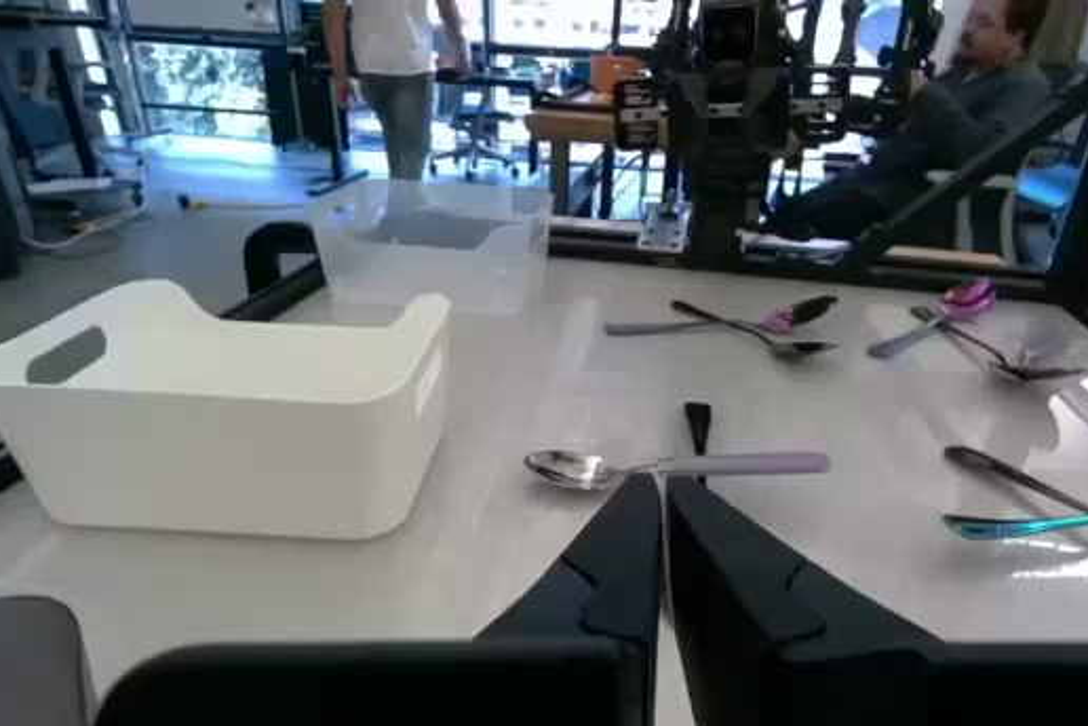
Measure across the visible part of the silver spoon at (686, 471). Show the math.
Physical size ≈ 17.1 cm
Edges: (530, 470), (827, 472)
Size in the image = √((827 − 530)² + (472 − 470)²) = 297 px
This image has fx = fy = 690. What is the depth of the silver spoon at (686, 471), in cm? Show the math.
Distance = focal length × physical size / size in the image = 690 × 17.1 / 297 = 39.7 cm
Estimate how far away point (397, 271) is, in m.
0.599
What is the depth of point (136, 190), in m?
3.838
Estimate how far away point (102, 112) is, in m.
3.962
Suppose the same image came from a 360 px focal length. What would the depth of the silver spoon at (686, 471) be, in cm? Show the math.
Distance = focal length × physical size / size in the image = 360 × 17.1 / 297 = 20.7 cm
